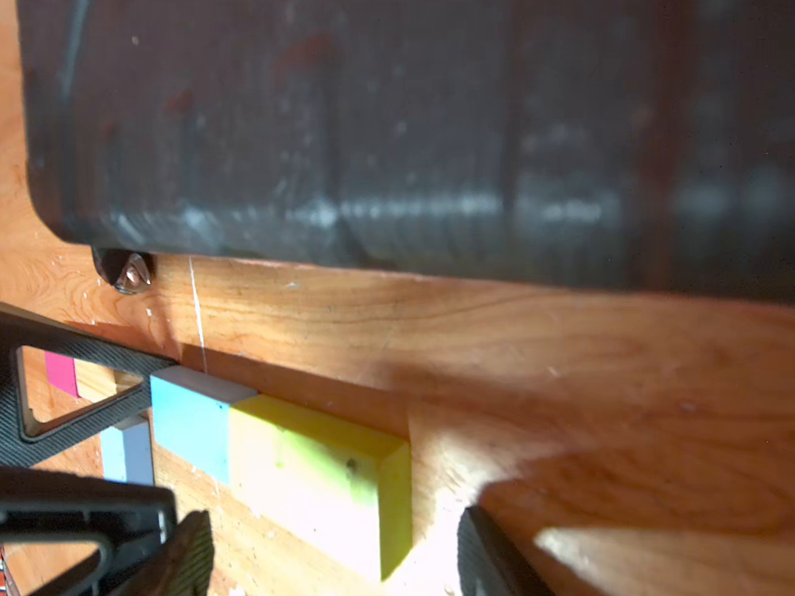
| the small lime-green wooden block seen at (320, 471) depth value | 10.8cm |
| the blue block seen at (194, 397) offset left or right of the fingertips | 5.4cm left |
| the small lime-green wooden block seen at (320, 471) lateral displacement from the jaws | 0.6cm left |
| remaining TCP advance to the blue block seen at (194, 397) | 5.6cm |
